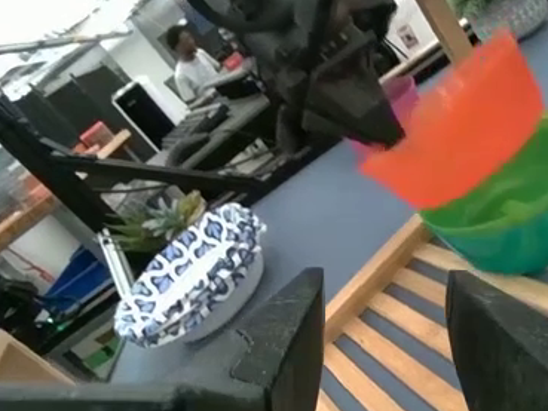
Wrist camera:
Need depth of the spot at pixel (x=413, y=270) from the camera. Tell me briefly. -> Looking through the camera, the spot at pixel (x=413, y=270) is about 363 mm away.
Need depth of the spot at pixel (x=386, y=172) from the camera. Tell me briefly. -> Looking through the camera, the spot at pixel (x=386, y=172) is about 277 mm away.
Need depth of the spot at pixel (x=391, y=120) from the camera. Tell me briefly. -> Looking through the camera, the spot at pixel (x=391, y=120) is about 316 mm away.
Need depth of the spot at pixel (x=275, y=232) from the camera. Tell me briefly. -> Looking through the camera, the spot at pixel (x=275, y=232) is about 608 mm away.
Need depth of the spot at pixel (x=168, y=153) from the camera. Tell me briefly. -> Looking through the camera, the spot at pixel (x=168, y=153) is about 1118 mm away.
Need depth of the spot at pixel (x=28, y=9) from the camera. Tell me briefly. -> Looking through the camera, the spot at pixel (x=28, y=9) is about 3757 mm away.
